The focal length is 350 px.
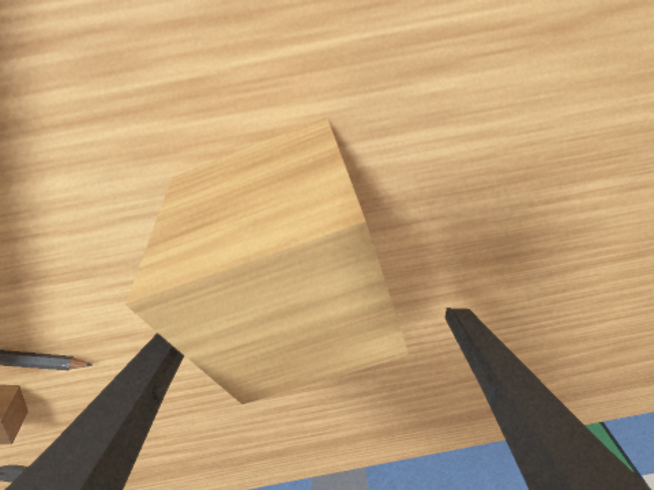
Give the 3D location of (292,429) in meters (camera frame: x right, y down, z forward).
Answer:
(-0.029, 0.149, 0.286)

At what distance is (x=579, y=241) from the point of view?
0.185 meters

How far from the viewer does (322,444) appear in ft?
1.034

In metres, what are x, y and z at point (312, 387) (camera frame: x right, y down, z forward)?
(-0.010, 0.099, 0.246)

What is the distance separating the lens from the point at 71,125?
0.113 metres

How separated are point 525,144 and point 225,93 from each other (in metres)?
0.115

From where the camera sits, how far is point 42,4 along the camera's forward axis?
93 mm

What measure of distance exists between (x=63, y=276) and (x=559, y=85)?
0.694 ft

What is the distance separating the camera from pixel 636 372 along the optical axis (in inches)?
12.02

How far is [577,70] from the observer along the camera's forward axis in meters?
0.126

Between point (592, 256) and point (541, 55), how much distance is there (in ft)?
0.408

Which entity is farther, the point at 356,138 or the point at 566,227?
the point at 566,227

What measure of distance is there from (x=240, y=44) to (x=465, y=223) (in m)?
0.119

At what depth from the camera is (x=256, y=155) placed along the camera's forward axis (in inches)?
4.70

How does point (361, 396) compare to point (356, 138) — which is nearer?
point (356, 138)

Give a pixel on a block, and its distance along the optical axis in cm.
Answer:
(269,270), 8.4 cm

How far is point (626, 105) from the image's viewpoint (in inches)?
5.42

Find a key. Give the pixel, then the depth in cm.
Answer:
(7, 472), 26.1 cm
